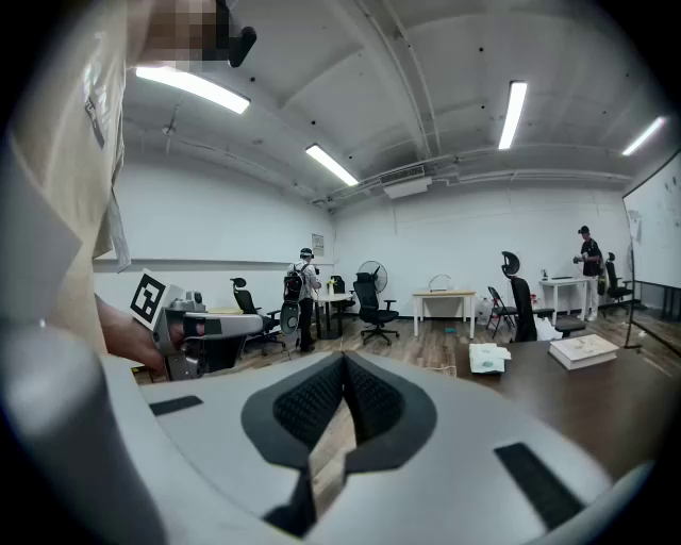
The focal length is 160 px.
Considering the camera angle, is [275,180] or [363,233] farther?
[363,233]

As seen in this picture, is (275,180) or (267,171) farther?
(275,180)

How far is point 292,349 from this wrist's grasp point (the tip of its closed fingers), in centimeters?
260.3

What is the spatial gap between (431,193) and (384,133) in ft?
5.607

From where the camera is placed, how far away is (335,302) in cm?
391.0

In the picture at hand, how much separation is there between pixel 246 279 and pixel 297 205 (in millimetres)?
2028

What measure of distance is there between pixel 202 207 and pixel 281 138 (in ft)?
5.340

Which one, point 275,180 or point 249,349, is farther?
point 275,180

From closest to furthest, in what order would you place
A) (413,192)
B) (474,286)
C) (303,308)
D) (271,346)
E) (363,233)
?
1. (303,308)
2. (271,346)
3. (474,286)
4. (413,192)
5. (363,233)

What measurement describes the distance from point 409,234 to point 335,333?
266.0 centimetres

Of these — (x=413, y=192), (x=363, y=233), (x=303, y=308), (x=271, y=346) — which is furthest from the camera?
(x=363, y=233)

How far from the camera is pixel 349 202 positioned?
13.869 ft

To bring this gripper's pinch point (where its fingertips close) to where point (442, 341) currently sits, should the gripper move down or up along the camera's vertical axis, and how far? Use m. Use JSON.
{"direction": "down", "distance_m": 0.989}

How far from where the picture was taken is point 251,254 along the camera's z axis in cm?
258.9

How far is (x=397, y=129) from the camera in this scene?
2.056 metres

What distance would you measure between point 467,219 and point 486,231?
46.0cm

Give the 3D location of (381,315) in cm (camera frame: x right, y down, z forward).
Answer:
(56.7, 65.5, 245.2)

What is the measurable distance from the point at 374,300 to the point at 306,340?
1323 millimetres

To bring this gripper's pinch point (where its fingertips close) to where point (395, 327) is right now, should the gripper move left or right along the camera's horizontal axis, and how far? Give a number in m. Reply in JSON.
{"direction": "right", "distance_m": 1.006}

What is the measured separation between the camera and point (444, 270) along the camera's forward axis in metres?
3.048

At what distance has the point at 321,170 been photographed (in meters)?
2.987

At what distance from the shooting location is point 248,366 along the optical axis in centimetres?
174.6

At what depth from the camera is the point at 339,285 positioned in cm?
423.2

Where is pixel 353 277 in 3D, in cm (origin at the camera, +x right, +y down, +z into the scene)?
(22.1, 8.5, 421.7)

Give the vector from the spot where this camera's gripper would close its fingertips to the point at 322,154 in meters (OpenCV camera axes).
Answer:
(-0.308, -1.721, 1.824)

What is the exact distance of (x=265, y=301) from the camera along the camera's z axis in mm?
2804

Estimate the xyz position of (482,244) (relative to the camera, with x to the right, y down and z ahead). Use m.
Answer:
(2.746, -0.599, 2.615)
